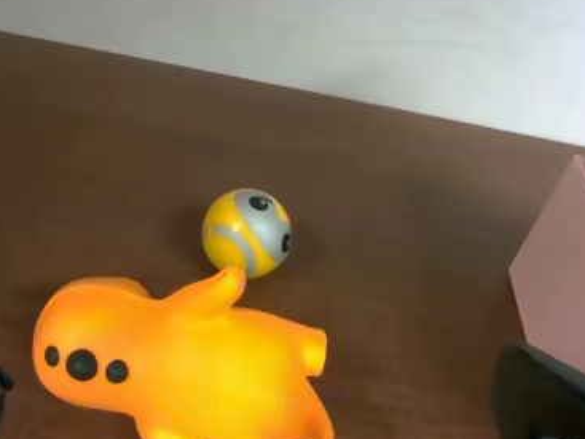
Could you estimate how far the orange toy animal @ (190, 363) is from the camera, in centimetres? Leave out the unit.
21.5

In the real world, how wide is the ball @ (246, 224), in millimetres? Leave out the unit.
54

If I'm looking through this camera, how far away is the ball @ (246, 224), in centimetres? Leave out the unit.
30.7

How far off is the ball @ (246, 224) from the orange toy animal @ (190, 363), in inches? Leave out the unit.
4.2

